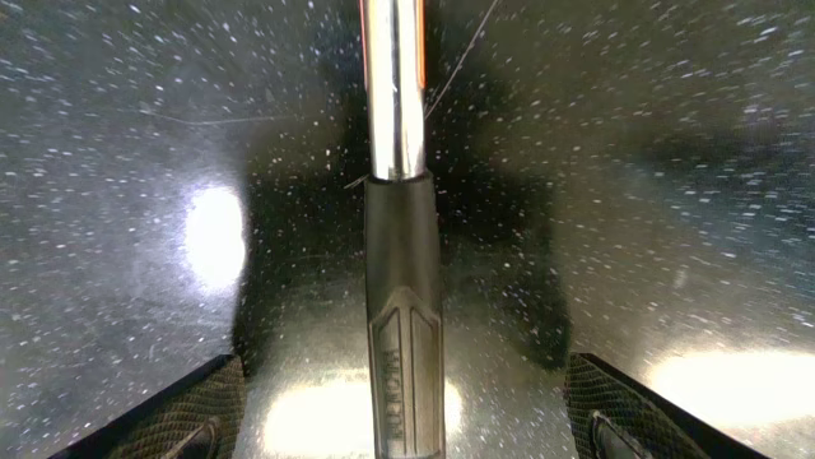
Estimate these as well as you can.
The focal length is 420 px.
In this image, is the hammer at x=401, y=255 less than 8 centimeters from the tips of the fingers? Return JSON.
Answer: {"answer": true}
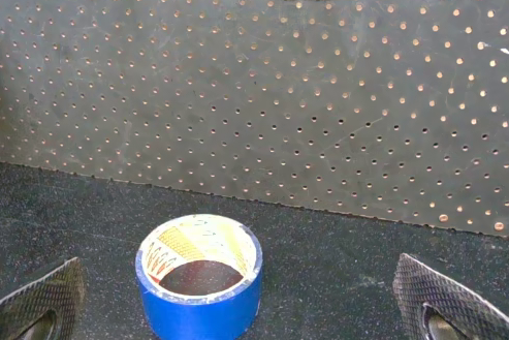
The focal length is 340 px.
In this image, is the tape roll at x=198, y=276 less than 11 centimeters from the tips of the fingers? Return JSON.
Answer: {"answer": false}
